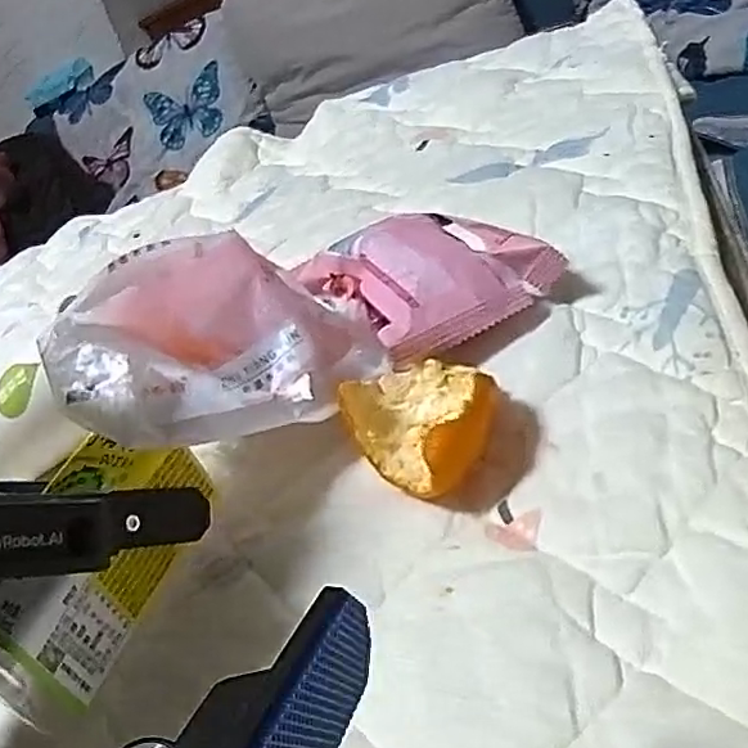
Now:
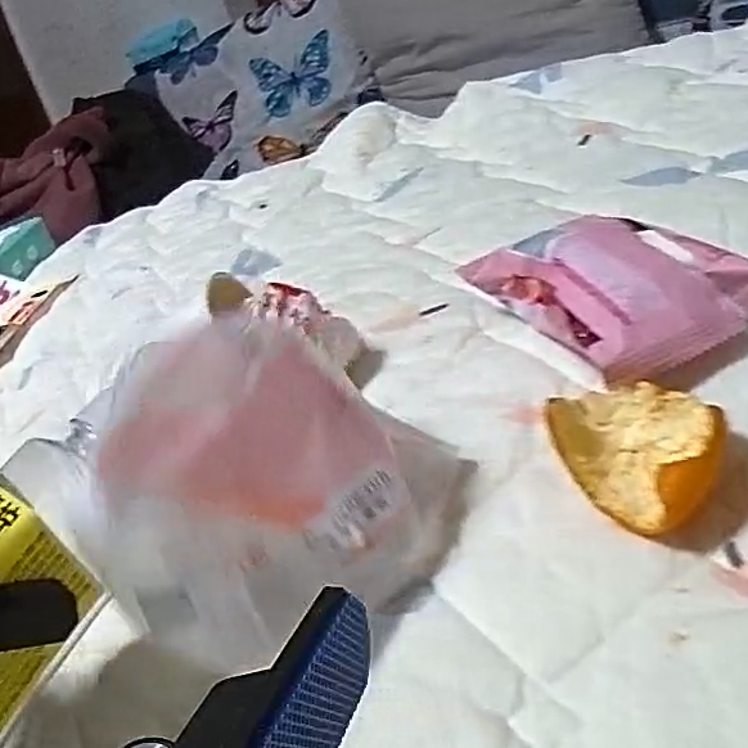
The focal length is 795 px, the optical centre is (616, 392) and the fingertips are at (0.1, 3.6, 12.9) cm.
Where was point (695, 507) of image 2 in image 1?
[467, 469]
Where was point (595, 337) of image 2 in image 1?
[385, 321]
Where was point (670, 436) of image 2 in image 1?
[451, 407]
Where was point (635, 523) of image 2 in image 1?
[415, 489]
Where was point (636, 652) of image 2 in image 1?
[410, 606]
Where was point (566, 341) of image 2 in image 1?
[369, 329]
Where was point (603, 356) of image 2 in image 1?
[390, 338]
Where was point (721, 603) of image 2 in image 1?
[487, 556]
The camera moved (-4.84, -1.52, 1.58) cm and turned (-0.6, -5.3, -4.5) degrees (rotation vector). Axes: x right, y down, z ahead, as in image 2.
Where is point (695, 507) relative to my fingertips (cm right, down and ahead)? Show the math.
Match in image 1: (467, 469)
Lens distortion: small
With the camera's turn undone = (467, 469) rotated by (0.6, 5.3, 4.5) degrees = (537, 451)
Disparity in x = 537 - 695 = -158 px
Pixels from centre = 537 - 616 = -79 px
Depth = (focal length · move right - pixels from centre · move ahead) / disparity = (795 · (-4.84) - (-79) · 1.58) / (-158) = (-3847.8 - (-124.82)) / (-158) = -3722.98 / (-158) = 23.6 cm
Right of the camera = (x - centre x) · depth / focal length = (695 - 616) · 23.6 / 795 = 2.3 cm
Down from the camera = (y - centre y) · depth / focal length = (507 - 392) · 23.6 / 795 = 3.4 cm
Offset = (right, down, depth) - fingertips = (2.3, 3.4, 23.6) - (0.1, 3.6, 12.9) = (2.2, -0.2, 10.7) cm
Would the fingertips close on that exact spot? no
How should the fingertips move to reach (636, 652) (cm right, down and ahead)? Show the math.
Match in image 1: (410, 606)
Lens distortion: too large to triangulate
Estimated depth ≈ 20.7 cm
Right of the camera ≈ 0.5 cm
Down from the camera ≈ 7.0 cm
Offset = (right, down, depth) - fingertips = (0.5, 7.0, 20.7) - (0.1, 3.6, 12.9) = (0.4, 3.4, 7.8) cm
Would the fingertips close on that exact spot? no
